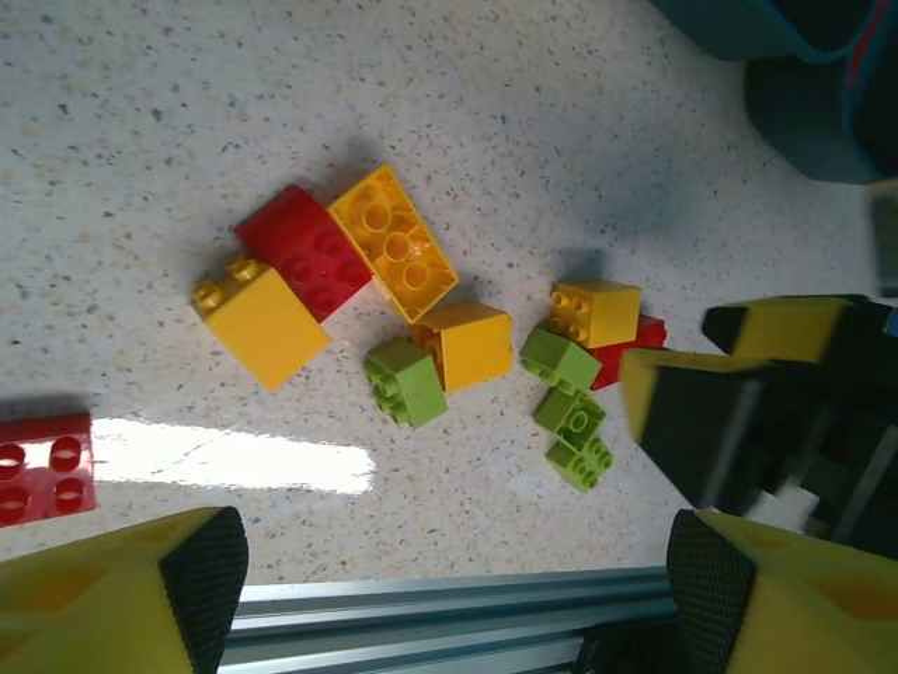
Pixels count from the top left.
Input: Does a leftward translation of the gripper move it toward the yellow lego at 375,214?
Output: yes
Input: Is the straight-line distance between the gripper's fingertips and the lime green lego at 400,371 at most 30 cm?
Output: yes
Input: vertically in the picture, does the yellow lego at 375,214 go down or up to reach the lime green lego at 400,371?
Output: down
Input: To narrow the gripper's gap from the red lego at 291,232, is a move to the left or to the right needed?
Output: left
Input: Should the gripper move down or up in the image if it needs to close in on the red lego at 291,232?
Output: up
